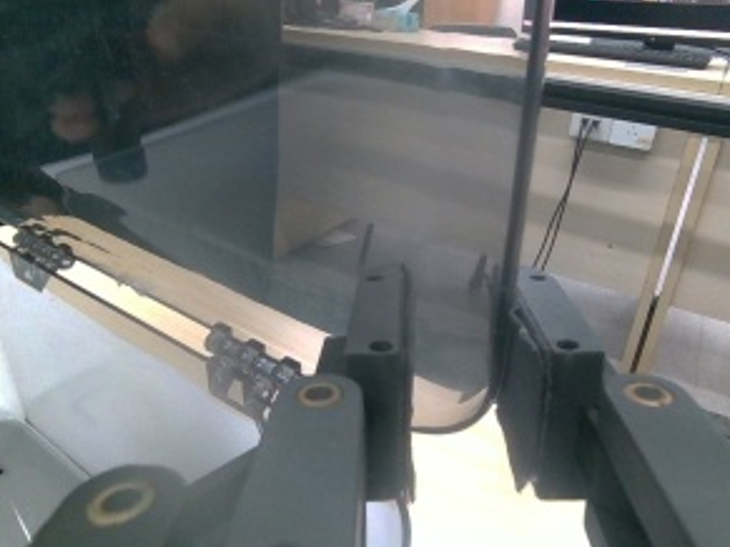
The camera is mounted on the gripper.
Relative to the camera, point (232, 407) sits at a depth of 5 in.
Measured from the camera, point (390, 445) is 3 in away.
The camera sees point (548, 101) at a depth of 33 in.
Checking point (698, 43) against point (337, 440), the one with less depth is point (337, 440).
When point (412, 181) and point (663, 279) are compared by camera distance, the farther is point (663, 279).
